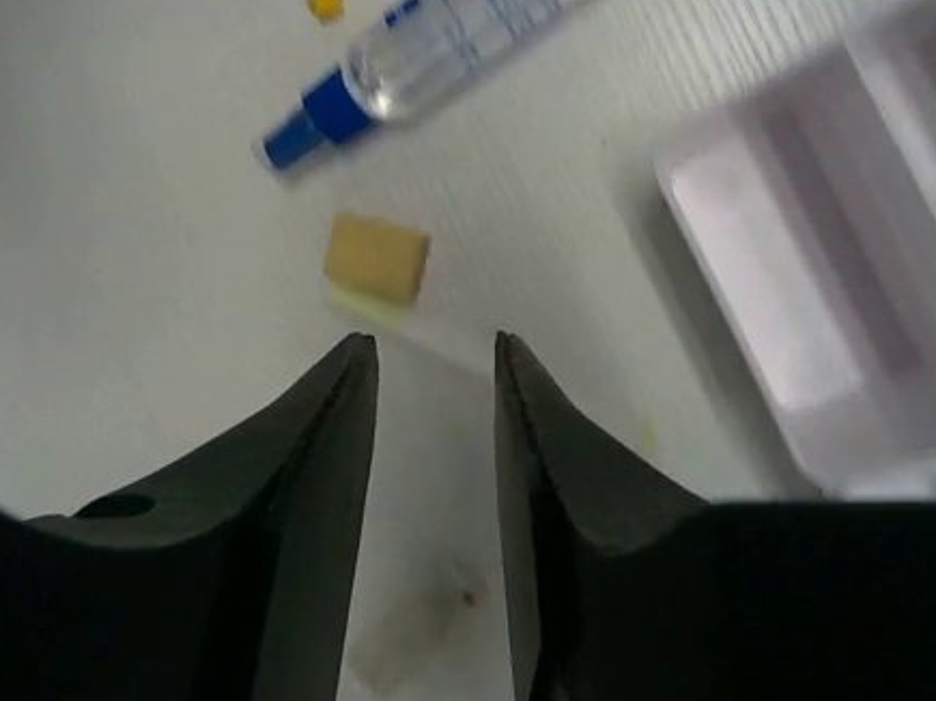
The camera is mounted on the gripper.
> How far must I push the gripper forward so the fingertips line up with the tan eraser located at (375, 256)?
It's 0.101 meters.
> Is the tan eraser located at (375, 256) positioned to the left or right of the gripper in this frame?
Left, no doubt.
